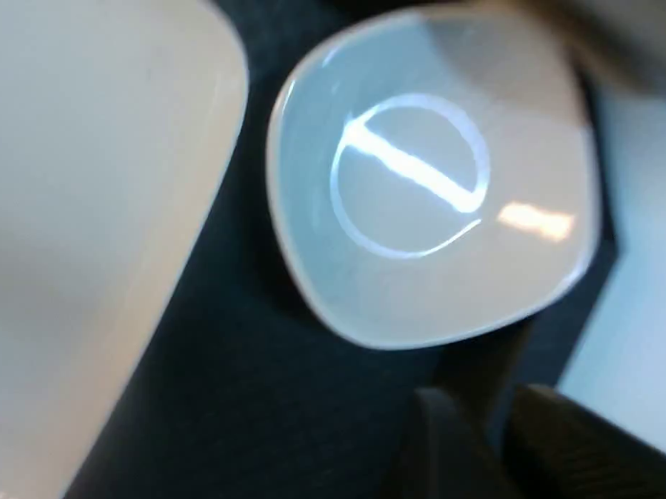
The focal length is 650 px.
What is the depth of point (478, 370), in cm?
26.7
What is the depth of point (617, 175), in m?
0.289
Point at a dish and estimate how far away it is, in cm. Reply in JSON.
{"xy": [416, 186], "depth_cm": 26.4}
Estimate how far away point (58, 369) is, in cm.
24.7
